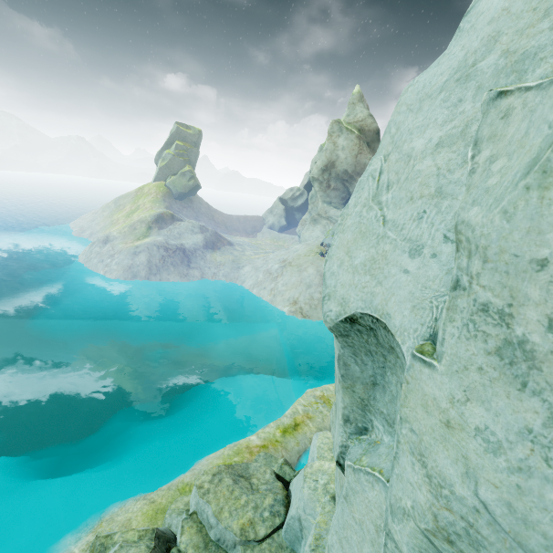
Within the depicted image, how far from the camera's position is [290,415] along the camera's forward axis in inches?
791

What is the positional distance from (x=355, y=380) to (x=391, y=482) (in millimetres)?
682

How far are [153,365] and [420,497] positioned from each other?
3345 centimetres

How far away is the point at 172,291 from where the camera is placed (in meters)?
40.4

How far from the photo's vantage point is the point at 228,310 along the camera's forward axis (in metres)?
41.1

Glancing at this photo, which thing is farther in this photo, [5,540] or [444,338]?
[5,540]

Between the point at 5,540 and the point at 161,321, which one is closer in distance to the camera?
the point at 5,540

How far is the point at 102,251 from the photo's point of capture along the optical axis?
145ft

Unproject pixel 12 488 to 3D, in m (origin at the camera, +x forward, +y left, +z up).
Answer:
(14.69, 13.22, -10.59)

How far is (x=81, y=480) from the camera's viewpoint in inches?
597

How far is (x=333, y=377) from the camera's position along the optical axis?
93.5 feet

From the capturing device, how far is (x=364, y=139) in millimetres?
50459

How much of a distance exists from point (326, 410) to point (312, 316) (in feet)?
52.6

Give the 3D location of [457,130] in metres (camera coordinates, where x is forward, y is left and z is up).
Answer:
(1.40, -0.87, 0.70)

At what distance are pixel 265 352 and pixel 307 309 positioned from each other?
7583mm

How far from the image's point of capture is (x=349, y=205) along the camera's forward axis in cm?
221

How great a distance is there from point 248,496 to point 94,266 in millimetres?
42588

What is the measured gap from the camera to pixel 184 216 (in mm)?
62558

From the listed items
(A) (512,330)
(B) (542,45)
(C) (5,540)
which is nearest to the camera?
(A) (512,330)

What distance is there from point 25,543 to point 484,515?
19.1 metres

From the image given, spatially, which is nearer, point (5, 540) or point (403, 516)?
point (403, 516)

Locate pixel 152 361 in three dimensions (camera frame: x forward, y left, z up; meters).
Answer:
(30.94, 13.10, -8.98)

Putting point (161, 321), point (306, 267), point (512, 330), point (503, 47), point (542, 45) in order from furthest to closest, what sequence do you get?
point (306, 267)
point (161, 321)
point (503, 47)
point (542, 45)
point (512, 330)
